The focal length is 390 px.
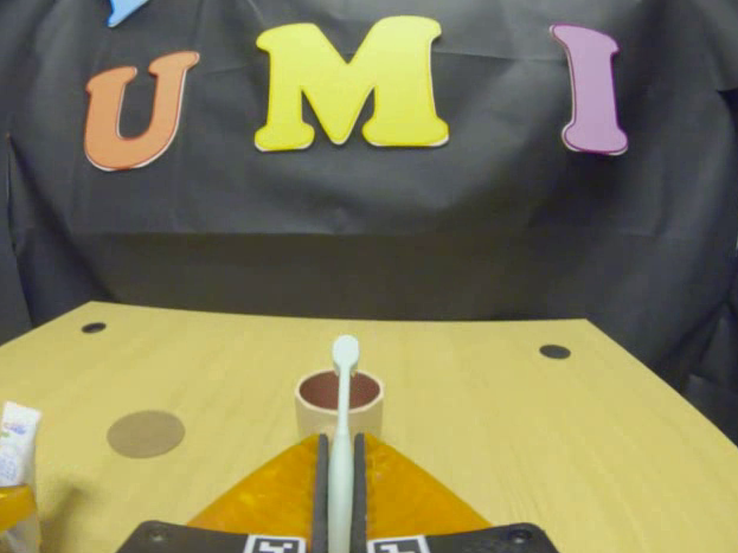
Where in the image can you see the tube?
[18, 443]

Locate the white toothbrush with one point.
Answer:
(340, 407)

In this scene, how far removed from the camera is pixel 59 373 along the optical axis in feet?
1.34

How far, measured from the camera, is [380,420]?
297 mm

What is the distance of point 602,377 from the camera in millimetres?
451

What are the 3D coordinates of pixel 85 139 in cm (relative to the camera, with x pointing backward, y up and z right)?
(-64.3, 36.6, -65.0)

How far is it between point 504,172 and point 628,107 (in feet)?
1.04

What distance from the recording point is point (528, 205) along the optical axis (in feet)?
1.99

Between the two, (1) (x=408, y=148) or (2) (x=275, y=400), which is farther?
(1) (x=408, y=148)

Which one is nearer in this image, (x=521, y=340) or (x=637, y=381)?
(x=637, y=381)

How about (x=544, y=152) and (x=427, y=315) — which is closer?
(x=544, y=152)

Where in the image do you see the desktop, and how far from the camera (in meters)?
(528, 431), 0.356 meters

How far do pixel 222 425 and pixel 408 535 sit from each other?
1.172 ft

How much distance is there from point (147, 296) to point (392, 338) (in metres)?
0.53

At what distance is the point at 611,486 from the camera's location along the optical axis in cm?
24.9

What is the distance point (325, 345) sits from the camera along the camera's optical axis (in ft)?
1.91

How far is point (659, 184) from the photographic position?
0.55 m

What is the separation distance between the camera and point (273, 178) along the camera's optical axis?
64.6cm

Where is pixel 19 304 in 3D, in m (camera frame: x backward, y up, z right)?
(-0.657, -0.085, -0.890)

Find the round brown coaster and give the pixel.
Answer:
(146, 433)

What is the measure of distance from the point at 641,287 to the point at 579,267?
0.16 meters
